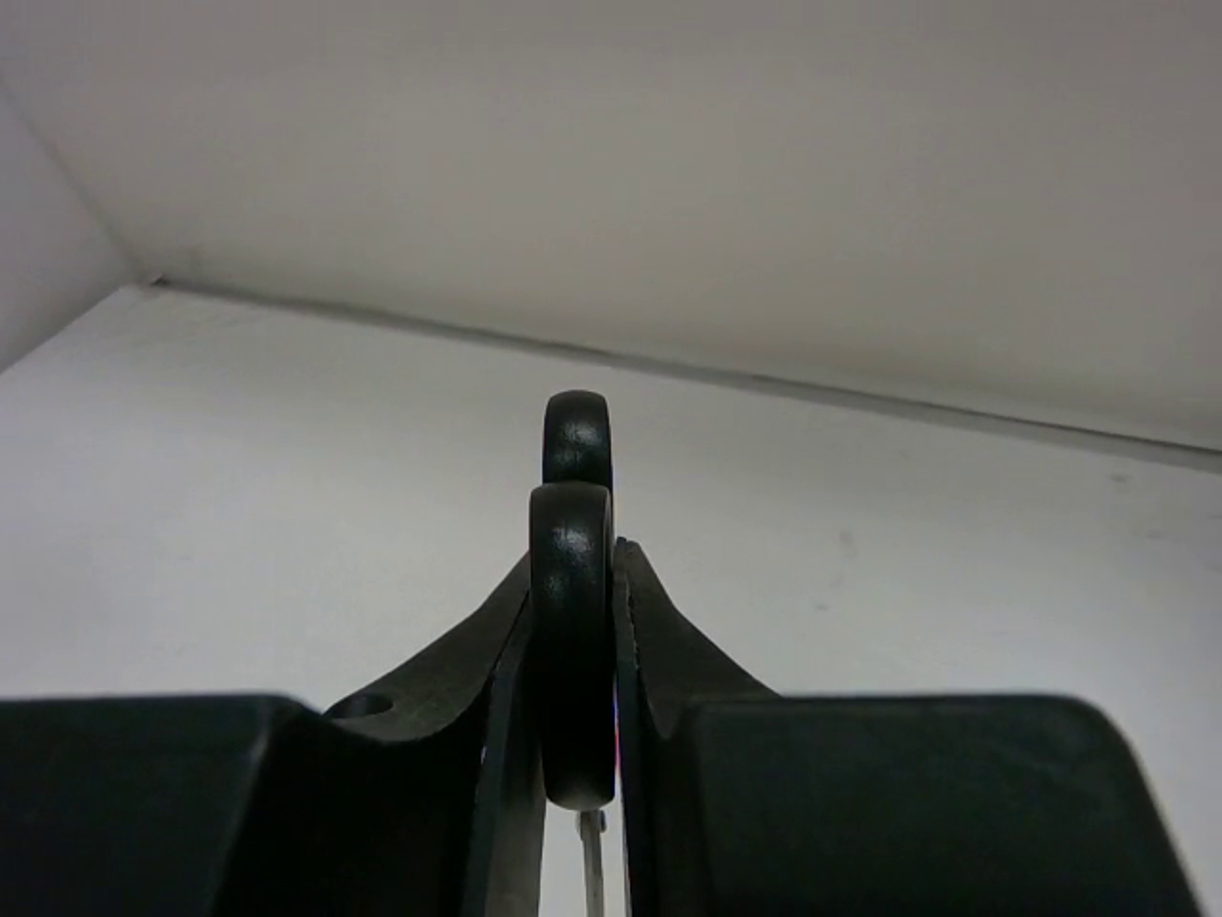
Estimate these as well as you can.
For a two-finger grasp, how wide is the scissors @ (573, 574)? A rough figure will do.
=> That'd be about 1 centimetre.
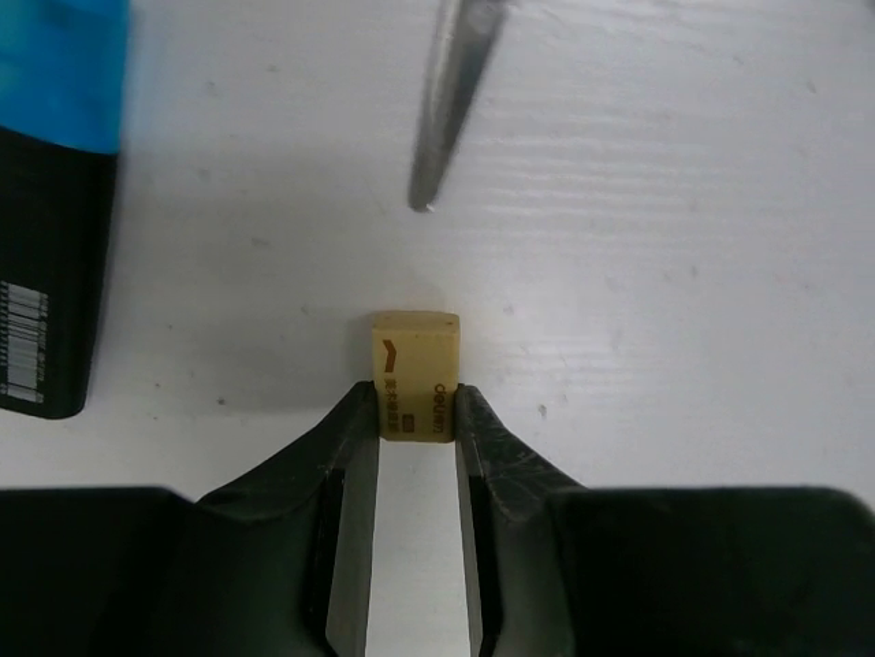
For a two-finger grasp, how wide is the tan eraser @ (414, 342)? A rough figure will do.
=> That'd be about 2 centimetres.
